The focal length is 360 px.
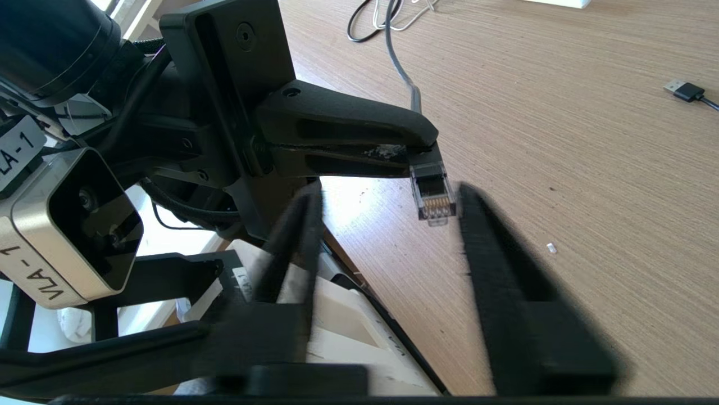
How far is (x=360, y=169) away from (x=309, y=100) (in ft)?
0.113

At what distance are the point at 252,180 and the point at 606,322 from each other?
0.317 metres

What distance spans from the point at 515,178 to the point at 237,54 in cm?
34.8

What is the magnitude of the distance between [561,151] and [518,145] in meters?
0.048

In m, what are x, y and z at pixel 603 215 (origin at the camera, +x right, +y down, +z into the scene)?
(0.230, 0.011, 0.342)

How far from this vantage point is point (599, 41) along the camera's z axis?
40.5 cm

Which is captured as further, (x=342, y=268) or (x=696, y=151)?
(x=342, y=268)

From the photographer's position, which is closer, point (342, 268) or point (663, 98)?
point (663, 98)

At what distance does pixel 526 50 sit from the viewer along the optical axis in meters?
0.461

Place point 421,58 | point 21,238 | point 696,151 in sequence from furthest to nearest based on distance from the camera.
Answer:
point 421,58
point 696,151
point 21,238

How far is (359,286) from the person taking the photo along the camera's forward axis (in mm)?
513

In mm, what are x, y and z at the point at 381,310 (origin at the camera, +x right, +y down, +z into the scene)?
(29, 140, 480)

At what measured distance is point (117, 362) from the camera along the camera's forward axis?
204 millimetres

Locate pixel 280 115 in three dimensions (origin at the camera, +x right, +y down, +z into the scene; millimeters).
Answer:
(-31, -35, 147)

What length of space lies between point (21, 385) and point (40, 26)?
171mm

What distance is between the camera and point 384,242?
0.497 meters

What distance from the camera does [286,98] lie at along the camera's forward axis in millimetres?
150

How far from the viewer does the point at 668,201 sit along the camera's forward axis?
0.313 m

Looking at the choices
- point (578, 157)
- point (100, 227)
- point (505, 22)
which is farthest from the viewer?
point (505, 22)

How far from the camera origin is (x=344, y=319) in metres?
0.389

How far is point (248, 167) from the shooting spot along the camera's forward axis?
168mm

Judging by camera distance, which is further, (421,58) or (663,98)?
(421,58)

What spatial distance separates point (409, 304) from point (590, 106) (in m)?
0.294
